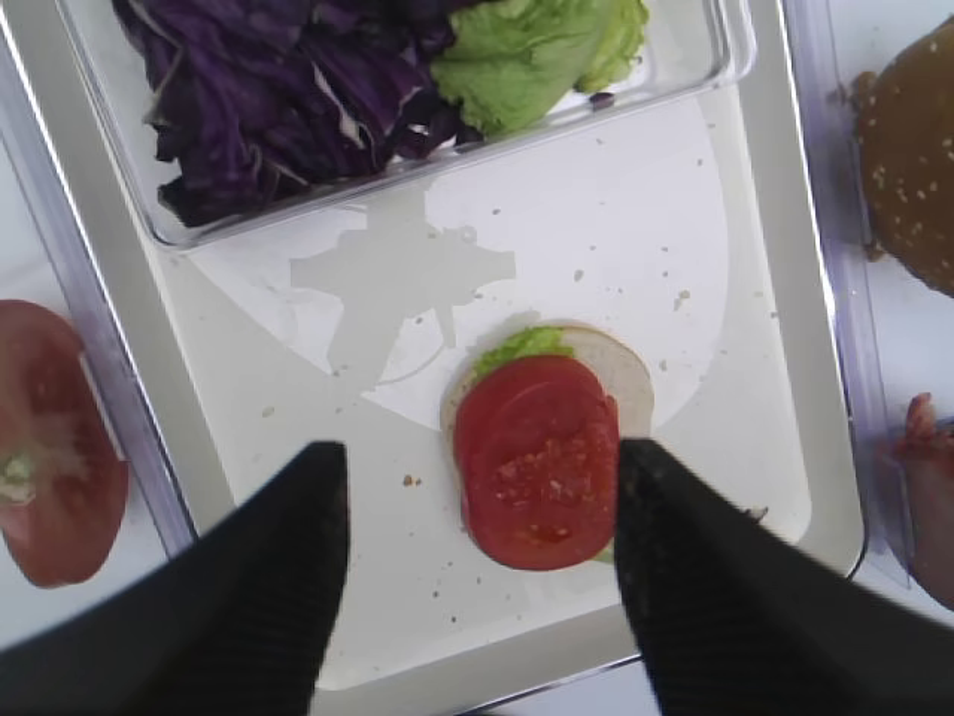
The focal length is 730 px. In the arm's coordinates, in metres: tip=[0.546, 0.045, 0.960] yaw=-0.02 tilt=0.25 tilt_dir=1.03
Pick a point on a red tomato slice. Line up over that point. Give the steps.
Red tomato slice: pixel (64, 481)
Going straight down, the gripper lands at: (422, 328)
Error right in the picture: about -0.120 m
Error up in the picture: about -0.040 m
Picture right, in the arm's axes = (cos(yaw), sin(yaw)) = (cos(-0.02), sin(-0.02)) = (1.000, -0.020)
Picture up, in the arm's axes = (-sin(yaw), cos(yaw)) = (0.020, 1.000)
Move = error right * picture right + error up * picture up = -0.120 * (1.000, -0.020) + (-0.040) * (0.020, 1.000) = (-0.121, -0.038) m
New position = tip + move = (0.546, 0.045) + (-0.121, -0.038) = (0.425, 0.007) m
Length of the move = sqrt((-0.121)^2 + (-0.038)^2) = 0.127 m
Already lined up (within 0.02 m)? 0.127 >= 0.02, so no
